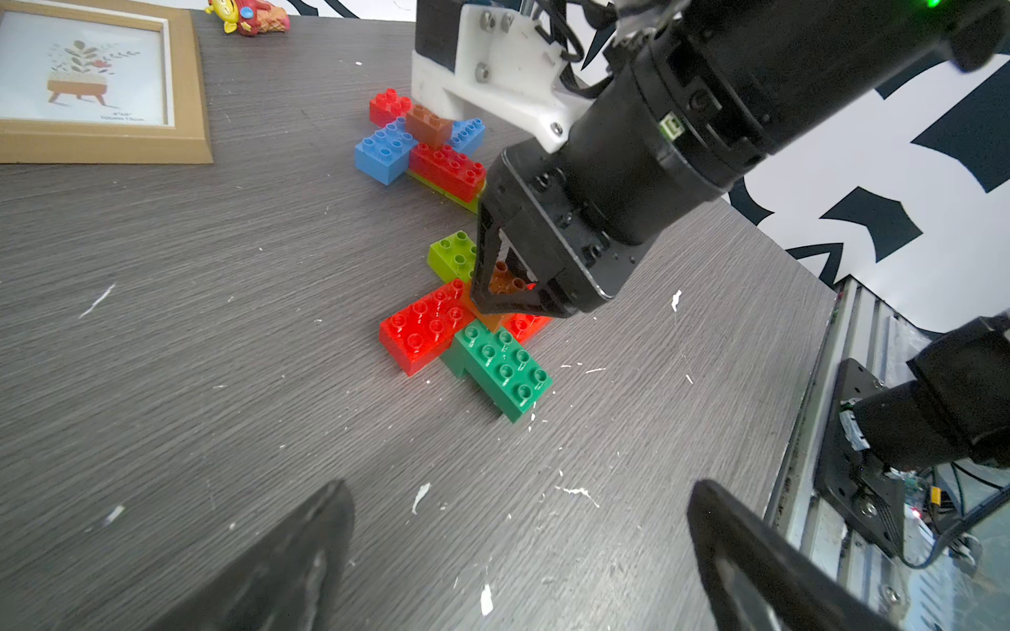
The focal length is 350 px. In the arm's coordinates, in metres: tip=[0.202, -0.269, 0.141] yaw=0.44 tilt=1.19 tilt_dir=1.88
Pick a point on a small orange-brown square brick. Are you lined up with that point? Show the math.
Small orange-brown square brick: at (429, 128)
Where the gripper would land if lowered vertically: (437, 561)
Gap right in the picture: about -0.058 m
Gap up in the picture: about 0.292 m
Picture right, in the arm's axes = (cos(yaw), sin(yaw)) = (cos(0.44), sin(0.44)) = (0.905, 0.426)
Picture up, in the arm's axes = (-sin(yaw), cos(yaw)) = (-0.426, 0.905)
Move = gap right * picture right + gap up * picture up = -0.058 * (0.905, 0.426) + 0.292 * (-0.426, 0.905) = (-0.177, 0.240) m
New position = tip + move = (0.202, -0.269) + (-0.177, 0.240) = (0.025, -0.029) m
Distance to move = sqrt((-0.177)^2 + 0.240^2) = 0.298 m
Lined up (within 0.02 m)? 0.298 >= 0.02, so no
